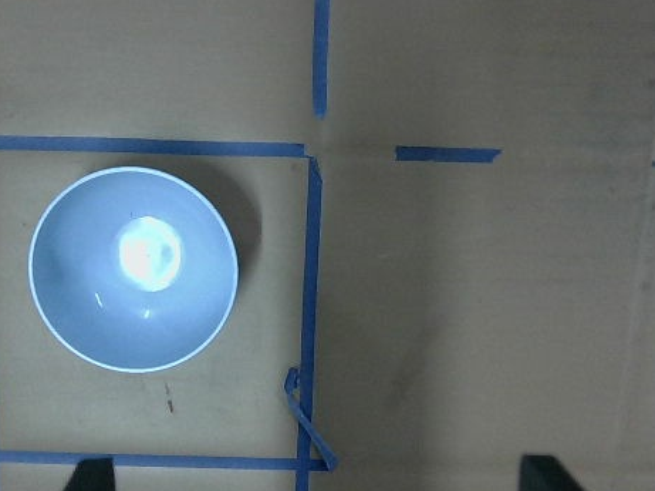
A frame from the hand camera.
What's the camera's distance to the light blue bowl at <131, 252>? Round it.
~48 cm

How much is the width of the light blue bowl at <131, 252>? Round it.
~14 cm

